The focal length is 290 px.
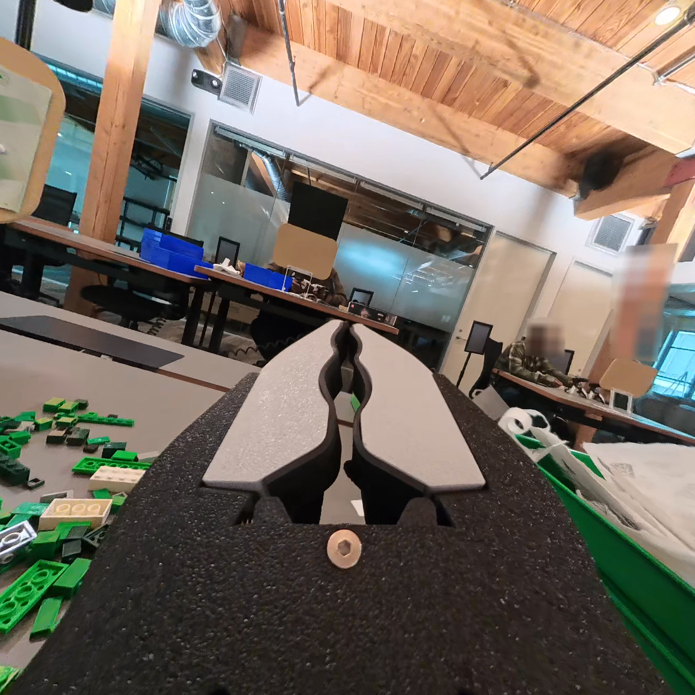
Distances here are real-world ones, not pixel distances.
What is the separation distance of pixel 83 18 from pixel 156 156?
1221 mm

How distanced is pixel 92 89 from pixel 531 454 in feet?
17.140

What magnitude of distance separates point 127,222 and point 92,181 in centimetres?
166.2

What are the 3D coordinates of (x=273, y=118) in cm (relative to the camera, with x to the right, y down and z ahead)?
(-87.4, -268.6, 342.7)

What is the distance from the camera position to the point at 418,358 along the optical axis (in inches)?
166.27

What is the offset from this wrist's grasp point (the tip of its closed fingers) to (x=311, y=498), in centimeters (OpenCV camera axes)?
(-1.0, 4.8, -6.9)

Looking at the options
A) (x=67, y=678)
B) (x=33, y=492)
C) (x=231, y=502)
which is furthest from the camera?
(x=33, y=492)

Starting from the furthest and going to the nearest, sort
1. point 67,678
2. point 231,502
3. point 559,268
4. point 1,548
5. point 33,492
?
point 559,268 > point 33,492 > point 1,548 > point 231,502 > point 67,678

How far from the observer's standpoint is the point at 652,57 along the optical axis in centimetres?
230.2

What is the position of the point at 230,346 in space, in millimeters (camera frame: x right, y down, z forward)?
(-1384, -15, 3446)

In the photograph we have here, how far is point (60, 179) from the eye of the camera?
340.7cm

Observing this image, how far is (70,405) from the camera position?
0.970ft

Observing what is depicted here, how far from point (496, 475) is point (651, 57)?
3.991 m

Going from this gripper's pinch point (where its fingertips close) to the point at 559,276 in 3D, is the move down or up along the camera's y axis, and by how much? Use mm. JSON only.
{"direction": "up", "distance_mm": 971}

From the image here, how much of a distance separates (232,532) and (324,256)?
1.701 meters

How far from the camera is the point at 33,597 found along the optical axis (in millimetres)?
147

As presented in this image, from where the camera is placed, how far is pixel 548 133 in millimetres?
3378

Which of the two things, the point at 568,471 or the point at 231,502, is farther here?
the point at 568,471

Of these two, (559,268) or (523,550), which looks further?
(559,268)

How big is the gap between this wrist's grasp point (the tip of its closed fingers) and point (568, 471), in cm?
18.5

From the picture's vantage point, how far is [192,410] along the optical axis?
37.6 centimetres

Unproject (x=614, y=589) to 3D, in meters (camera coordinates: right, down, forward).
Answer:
(0.128, 0.117, 0.140)

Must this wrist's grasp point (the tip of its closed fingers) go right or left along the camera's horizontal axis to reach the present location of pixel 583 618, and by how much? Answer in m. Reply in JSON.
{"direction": "right", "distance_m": 0.036}

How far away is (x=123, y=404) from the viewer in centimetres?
34.2

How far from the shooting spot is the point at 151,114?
137.83 inches

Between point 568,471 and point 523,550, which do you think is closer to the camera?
point 523,550

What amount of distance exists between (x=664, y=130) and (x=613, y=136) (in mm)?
773
